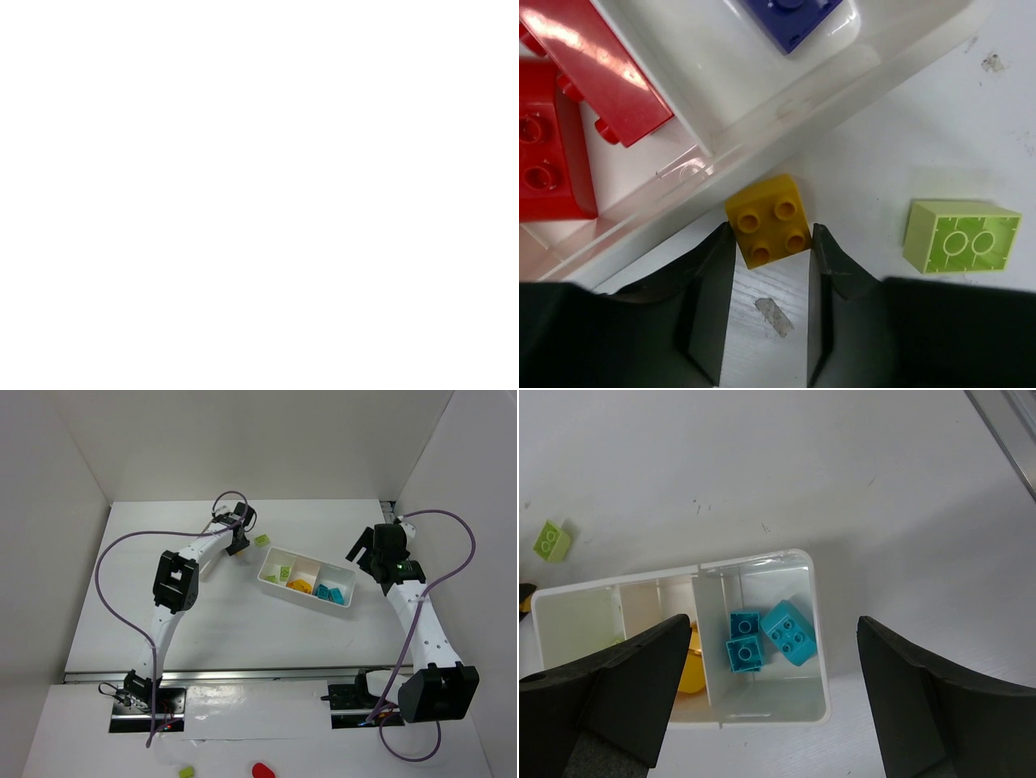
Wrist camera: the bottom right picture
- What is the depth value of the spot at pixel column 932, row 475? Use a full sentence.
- The image puts the spot at pixel column 932, row 475 at a depth of 30.6 centimetres.
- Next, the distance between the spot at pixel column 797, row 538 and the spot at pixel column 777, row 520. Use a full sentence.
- The vector from the spot at pixel column 797, row 538 to the spot at pixel column 777, row 520 has a length of 3.0 centimetres.
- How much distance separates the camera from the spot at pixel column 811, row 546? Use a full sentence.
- The spot at pixel column 811, row 546 has a depth from the camera of 34.0 centimetres.
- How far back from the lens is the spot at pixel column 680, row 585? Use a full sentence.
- The spot at pixel column 680, row 585 appears at a camera distance of 38.1 centimetres.
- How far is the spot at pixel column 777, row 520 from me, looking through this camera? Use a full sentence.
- The camera sees the spot at pixel column 777, row 520 at a depth of 34.8 centimetres.
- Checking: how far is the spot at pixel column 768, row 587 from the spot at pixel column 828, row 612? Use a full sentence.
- In the real scene, the spot at pixel column 768, row 587 and the spot at pixel column 828, row 612 are separated by 7.2 centimetres, point to point.
